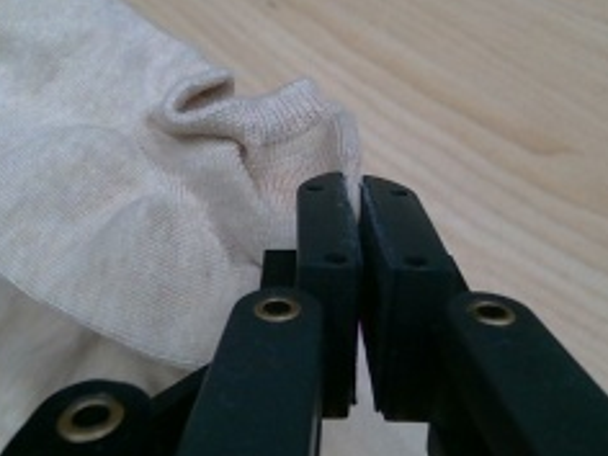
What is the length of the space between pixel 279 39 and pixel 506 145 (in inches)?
3.90

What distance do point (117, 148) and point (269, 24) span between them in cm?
14.2

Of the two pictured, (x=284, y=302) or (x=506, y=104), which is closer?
(x=284, y=302)

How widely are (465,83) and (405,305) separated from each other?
0.17 meters

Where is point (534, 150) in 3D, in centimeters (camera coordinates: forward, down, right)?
(20.1, -2.8, 8.3)

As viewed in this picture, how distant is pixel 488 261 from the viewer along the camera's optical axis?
17.3 centimetres

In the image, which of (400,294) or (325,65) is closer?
(400,294)

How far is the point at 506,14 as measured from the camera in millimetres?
247

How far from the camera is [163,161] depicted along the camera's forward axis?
110mm

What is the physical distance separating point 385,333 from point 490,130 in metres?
0.15

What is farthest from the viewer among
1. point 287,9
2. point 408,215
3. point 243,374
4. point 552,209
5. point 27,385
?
point 287,9

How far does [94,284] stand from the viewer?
0.10 m

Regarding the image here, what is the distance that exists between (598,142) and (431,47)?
0.248 ft

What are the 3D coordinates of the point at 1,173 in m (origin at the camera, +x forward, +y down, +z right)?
(0.104, -0.010, -0.057)

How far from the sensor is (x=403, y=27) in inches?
9.32

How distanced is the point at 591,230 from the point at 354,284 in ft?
0.46

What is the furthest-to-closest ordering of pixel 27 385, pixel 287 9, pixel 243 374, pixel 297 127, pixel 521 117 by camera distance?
1. pixel 287 9
2. pixel 521 117
3. pixel 27 385
4. pixel 297 127
5. pixel 243 374

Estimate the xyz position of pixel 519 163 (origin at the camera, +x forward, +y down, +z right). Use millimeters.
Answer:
(197, -23, 76)

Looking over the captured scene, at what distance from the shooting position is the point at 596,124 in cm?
21.0

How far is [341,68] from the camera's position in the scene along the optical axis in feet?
0.72

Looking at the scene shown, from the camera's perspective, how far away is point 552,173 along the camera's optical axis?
195 millimetres

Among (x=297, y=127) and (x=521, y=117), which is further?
(x=521, y=117)

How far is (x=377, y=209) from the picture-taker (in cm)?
8.8
